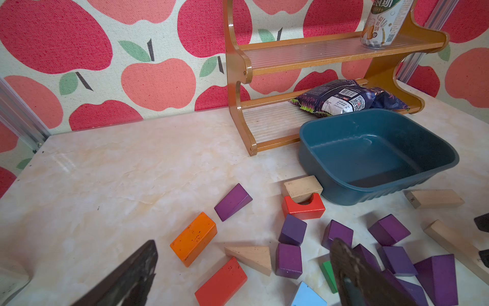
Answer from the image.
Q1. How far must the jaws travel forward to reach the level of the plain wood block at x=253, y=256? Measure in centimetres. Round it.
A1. Approximately 7 cm

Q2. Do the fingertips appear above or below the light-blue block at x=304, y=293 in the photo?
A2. Above

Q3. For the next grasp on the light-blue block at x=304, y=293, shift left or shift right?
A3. Right

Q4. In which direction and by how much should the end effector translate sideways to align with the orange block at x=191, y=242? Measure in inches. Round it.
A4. 3 in to the left

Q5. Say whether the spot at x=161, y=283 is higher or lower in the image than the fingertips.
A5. Lower

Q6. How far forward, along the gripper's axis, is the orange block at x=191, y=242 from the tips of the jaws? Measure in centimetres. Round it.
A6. Approximately 9 cm

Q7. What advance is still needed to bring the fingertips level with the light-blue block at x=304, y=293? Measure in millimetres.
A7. Approximately 40 mm

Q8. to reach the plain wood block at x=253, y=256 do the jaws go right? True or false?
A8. True

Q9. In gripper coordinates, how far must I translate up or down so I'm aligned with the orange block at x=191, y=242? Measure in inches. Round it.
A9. 5 in down

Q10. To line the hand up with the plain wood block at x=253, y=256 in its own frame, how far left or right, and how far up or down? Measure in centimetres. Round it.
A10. 2 cm to the right / 12 cm down

